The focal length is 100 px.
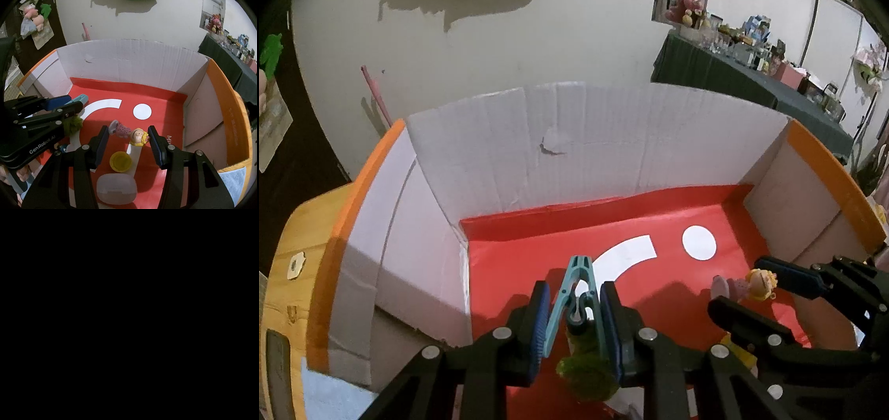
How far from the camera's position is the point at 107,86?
172mm

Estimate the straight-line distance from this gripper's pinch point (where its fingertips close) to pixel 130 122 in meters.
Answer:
0.022

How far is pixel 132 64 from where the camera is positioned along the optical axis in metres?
0.130

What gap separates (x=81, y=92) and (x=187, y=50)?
0.196 metres

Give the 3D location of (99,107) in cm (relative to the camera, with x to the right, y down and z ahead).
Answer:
(-4.6, 0.1, 16.4)

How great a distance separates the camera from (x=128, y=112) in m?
0.154

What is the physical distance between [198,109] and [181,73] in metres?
0.054

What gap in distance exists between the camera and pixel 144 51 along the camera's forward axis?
0.109 m

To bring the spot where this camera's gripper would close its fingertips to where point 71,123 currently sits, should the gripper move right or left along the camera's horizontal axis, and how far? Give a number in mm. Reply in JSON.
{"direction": "left", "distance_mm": 90}

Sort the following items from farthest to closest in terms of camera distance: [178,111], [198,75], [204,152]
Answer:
[178,111]
[198,75]
[204,152]

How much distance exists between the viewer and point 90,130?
0.484 feet

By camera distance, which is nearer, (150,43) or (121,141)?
(150,43)

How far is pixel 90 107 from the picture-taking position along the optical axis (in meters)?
0.167

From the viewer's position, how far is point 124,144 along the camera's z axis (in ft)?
0.432

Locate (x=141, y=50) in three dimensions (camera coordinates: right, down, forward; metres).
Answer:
(0.018, -0.071, 0.108)

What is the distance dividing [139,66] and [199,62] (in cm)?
8.4

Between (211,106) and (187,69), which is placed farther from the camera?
(187,69)

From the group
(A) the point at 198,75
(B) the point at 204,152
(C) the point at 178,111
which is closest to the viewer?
(B) the point at 204,152

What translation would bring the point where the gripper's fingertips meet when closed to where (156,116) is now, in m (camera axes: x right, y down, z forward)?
(0.044, -0.021, 0.017)

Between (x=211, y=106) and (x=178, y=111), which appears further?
(x=178, y=111)

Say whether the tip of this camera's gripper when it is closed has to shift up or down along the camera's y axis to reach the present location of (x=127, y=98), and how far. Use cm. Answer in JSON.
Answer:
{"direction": "up", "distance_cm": 5.0}

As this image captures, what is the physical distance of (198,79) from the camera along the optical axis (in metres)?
0.110

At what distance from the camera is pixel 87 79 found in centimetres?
17.3

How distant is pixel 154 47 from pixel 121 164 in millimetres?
154

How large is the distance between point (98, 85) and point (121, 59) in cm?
7.1

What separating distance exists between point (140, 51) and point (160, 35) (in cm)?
97.5

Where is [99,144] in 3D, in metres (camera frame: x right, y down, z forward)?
(-0.025, 0.034, 0.082)
